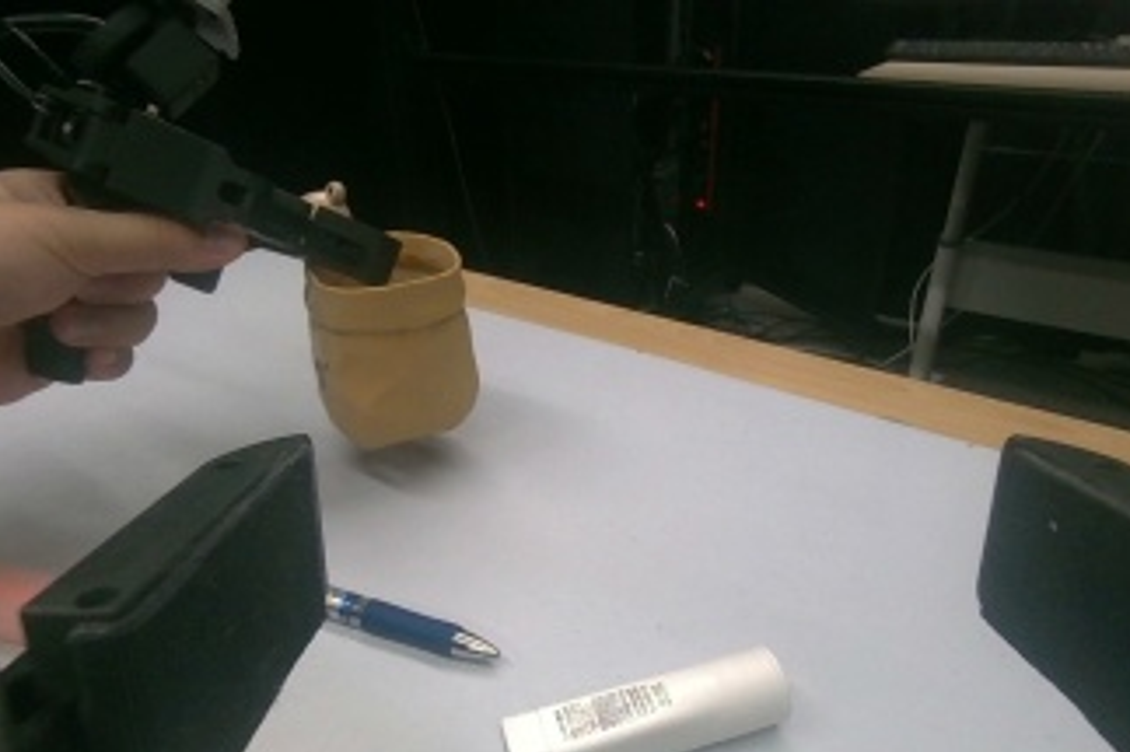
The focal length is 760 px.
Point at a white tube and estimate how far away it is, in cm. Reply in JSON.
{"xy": [648, 725], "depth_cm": 22.7}
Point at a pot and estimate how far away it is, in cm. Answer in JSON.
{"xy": [390, 362], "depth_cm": 33.0}
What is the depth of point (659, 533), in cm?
33.5
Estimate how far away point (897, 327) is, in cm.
184.7
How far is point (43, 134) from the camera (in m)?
0.270
